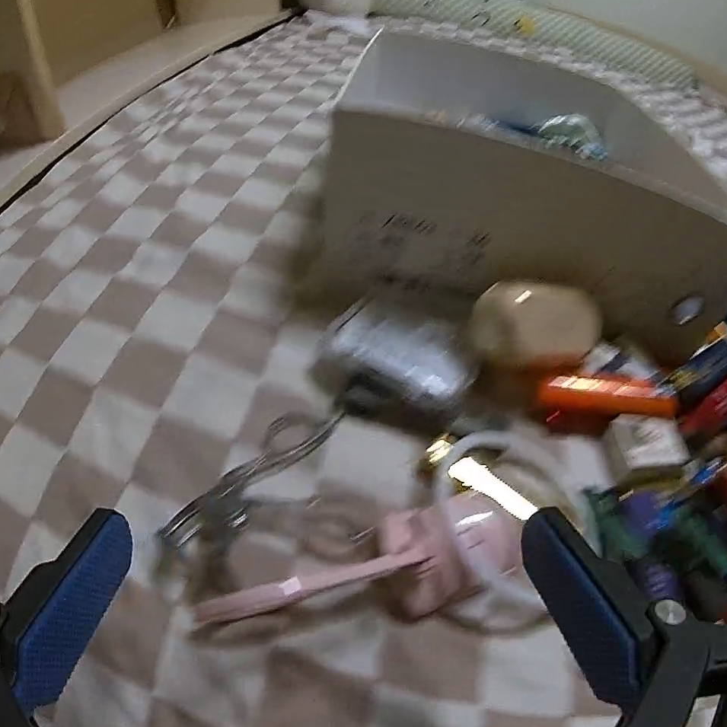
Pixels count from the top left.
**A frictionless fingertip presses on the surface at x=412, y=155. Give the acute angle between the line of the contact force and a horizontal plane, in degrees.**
1°

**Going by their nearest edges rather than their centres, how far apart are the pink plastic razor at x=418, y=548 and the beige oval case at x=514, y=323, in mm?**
70 mm

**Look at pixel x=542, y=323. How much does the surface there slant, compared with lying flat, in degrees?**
45°

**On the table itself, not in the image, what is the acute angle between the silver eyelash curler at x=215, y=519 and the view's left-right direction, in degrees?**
55°

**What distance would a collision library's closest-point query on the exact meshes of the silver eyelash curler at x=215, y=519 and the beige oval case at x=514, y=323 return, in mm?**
70 mm

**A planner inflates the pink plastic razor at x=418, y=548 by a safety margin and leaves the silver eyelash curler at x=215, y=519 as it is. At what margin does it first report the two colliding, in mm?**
18 mm

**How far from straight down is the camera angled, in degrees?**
41°

